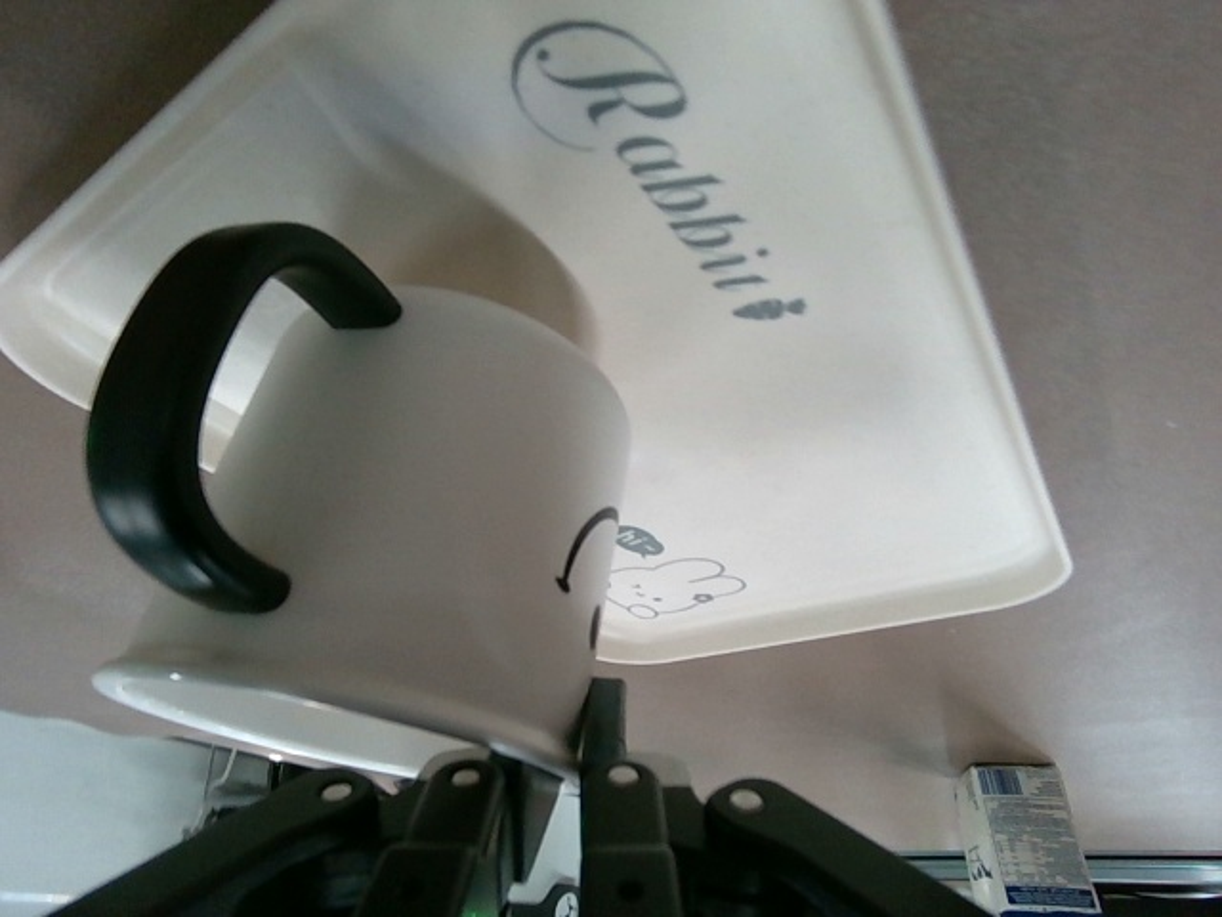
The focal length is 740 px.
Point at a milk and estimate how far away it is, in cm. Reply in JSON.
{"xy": [1026, 837], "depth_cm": 57.8}
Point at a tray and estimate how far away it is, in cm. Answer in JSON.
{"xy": [821, 383], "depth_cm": 20.3}
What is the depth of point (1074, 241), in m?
0.162
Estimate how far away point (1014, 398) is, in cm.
20.2
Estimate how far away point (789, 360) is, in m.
0.196
